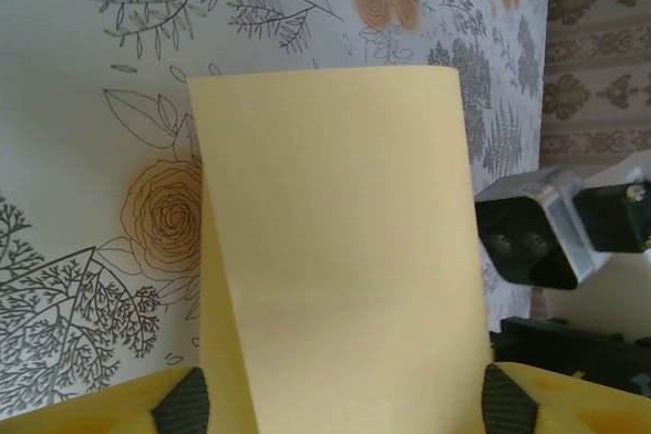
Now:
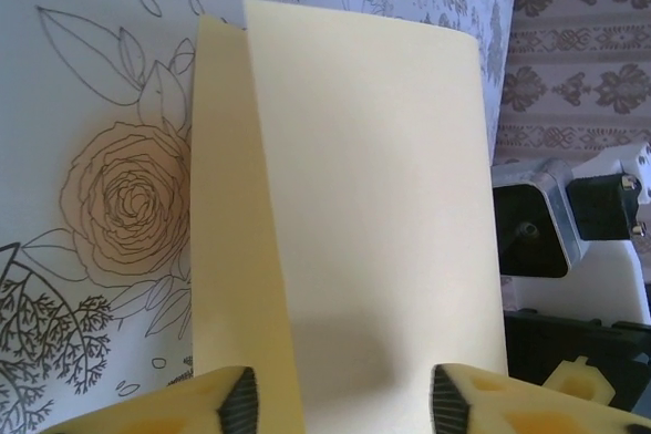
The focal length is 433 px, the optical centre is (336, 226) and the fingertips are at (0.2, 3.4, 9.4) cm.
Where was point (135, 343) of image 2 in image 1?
[178, 324]
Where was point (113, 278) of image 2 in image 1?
[160, 273]
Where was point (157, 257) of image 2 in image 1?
[193, 259]
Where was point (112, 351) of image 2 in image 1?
[161, 329]
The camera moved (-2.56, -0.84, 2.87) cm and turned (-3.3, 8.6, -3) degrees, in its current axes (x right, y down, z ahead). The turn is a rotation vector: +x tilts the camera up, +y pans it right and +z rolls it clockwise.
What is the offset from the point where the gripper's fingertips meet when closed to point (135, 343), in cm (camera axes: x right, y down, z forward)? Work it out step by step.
Same point in image 1: (178, 324)
Lens distortion: small
Without the rotation = (178, 324) rotated by (3.3, -8.6, 3) degrees = (97, 293)
Shift in y = 293 - 343 = -50 px
Pixels from centre = 293 - 226 = 67 px
Depth = (focal length * move down - pixels from centre * move ahead) / shift = (433 * (-0.84) - 67 * 2.87) / (-50) = (-363.72 - 192.29) / (-50) = -556.01 / (-50) = 11.1 cm
Right of the camera = (x - centre x) * depth / focal length = (135 - 336) * 11.1 / 433 = -5.2 cm
Down from the camera = (y - centre y) * depth / focal length = (343 - 226) * 11.1 / 433 = 3.0 cm
From the fingertips = (right, down, depth) - fingertips = (-5.2, 3.0, 11.1) - (0.2, 3.4, 9.4) = (-5.4, -0.4, 1.7) cm
Between the fingers? no
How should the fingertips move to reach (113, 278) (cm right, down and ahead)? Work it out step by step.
Same point in image 1: (160, 273)
Lens distortion: small
Without the rotation = (160, 273) rotated by (3.3, -8.6, 3) degrees = (78, 239)
Shift in y = 239 - 278 = -39 px
Pixels from centre = 239 - 226 = 13 px
Depth = (focal length * move down - pixels from centre * move ahead) / shift = (433 * (-0.84) - 13 * 2.87) / (-39) = (-363.72 - 37.31) / (-39) = -401.03 / (-39) = 10.3 cm
Right of the camera = (x - centre x) * depth / focal length = (113 - 336) * 10.3 / 433 = -5.3 cm
Down from the camera = (y - centre y) * depth / focal length = (278 - 226) * 10.3 / 433 = 1.2 cm
From the fingertips = (right, down, depth) - fingertips = (-5.3, 1.2, 10.3) - (0.2, 3.4, 9.4) = (-5.5, -2.2, 0.9) cm
Between the fingers? no
